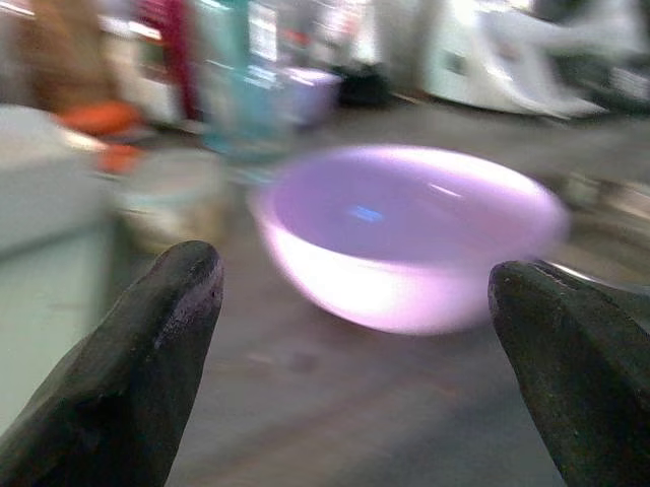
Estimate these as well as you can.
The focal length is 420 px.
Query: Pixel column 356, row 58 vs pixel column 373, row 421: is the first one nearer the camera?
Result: No
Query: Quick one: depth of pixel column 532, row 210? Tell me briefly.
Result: Close to 8.3in.
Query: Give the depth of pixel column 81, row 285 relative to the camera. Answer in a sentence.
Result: It's about 8.4in away.
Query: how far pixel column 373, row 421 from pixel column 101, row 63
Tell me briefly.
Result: ~22.0in
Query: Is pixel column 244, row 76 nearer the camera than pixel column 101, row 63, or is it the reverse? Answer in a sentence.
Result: Pixel column 244, row 76 sits closer.
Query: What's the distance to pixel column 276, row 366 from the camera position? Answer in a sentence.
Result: It's 7.4in away.
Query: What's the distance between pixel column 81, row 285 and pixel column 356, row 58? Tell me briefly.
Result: Approximately 23.5in.
